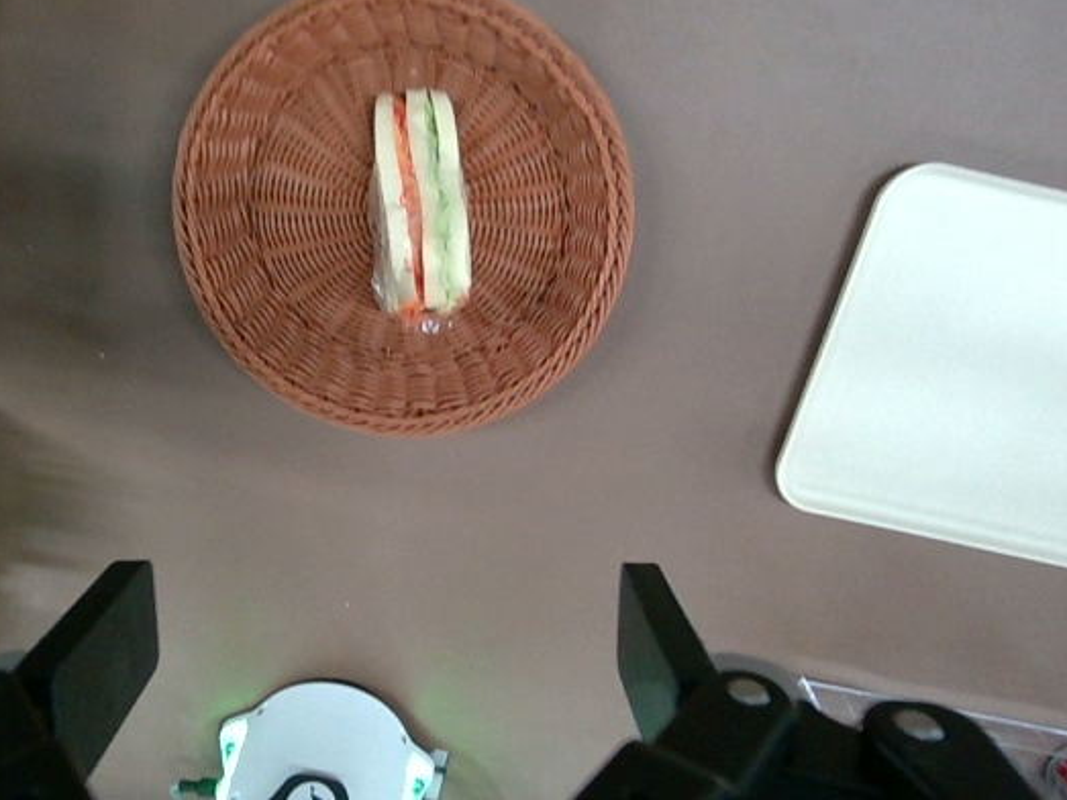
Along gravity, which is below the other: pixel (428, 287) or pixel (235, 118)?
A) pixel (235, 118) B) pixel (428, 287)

A

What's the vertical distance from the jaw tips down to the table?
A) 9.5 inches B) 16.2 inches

B

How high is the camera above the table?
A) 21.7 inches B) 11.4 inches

A

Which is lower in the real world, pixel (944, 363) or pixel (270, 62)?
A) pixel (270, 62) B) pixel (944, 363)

B

